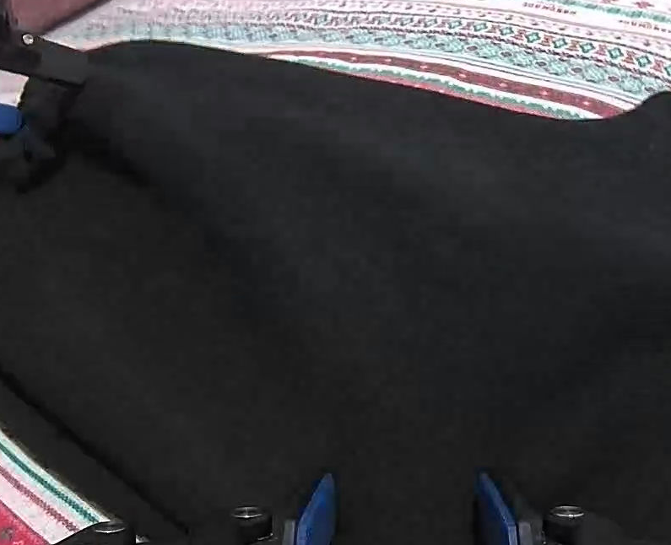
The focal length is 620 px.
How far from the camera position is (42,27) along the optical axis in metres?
0.552

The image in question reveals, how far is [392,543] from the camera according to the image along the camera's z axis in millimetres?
124

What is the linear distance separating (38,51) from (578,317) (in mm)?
239

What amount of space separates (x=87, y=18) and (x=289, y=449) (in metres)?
0.590

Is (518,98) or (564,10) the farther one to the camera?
(564,10)

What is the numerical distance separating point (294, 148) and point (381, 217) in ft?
0.166

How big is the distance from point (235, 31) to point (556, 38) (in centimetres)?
23.9

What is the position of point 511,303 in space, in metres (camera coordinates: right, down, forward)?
(0.050, 0.008, 0.177)

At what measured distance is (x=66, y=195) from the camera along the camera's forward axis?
0.852ft

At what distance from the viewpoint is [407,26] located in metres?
0.415

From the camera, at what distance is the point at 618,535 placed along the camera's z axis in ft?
0.269

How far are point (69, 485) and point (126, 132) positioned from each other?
151 millimetres

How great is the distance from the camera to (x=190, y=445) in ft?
0.538

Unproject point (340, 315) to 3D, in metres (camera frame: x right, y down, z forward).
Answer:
(0.001, 0.012, 0.185)

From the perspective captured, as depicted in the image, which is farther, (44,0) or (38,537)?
(44,0)

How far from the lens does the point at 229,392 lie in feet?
0.588

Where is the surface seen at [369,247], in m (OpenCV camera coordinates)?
(0.011, -0.008, 0.202)

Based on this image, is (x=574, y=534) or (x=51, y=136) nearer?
(x=574, y=534)

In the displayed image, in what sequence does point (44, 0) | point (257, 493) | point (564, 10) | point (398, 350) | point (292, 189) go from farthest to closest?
point (44, 0) → point (564, 10) → point (292, 189) → point (398, 350) → point (257, 493)

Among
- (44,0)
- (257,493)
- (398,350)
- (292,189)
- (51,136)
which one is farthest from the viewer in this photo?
(44,0)

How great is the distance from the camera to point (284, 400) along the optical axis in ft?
0.570

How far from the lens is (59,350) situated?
197 mm

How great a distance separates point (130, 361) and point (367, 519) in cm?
9.8
